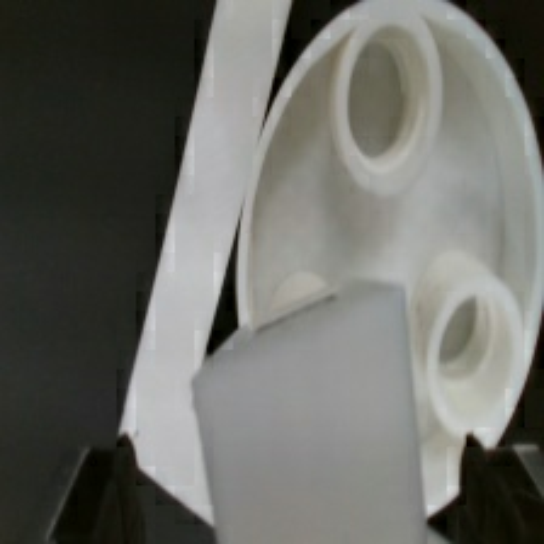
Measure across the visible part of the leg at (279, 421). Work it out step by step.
Real span: about 3.6 cm
Edge pixels: (200, 429), (412, 410)
Span in pixels = sqrt((412 - 200)^2 + (429 - 410)^2) = 213 px
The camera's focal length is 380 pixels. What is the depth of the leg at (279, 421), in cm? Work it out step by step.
Depth = focal length * real span / span in pixels = 380 * 3.6 / 213 = 6.4 cm
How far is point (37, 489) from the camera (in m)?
0.17
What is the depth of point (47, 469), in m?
0.17
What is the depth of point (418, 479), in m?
0.07
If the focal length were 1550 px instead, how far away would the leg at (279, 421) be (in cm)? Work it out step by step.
Depth = focal length * real span / span in pixels = 1550 * 3.6 / 213 = 26.2 cm
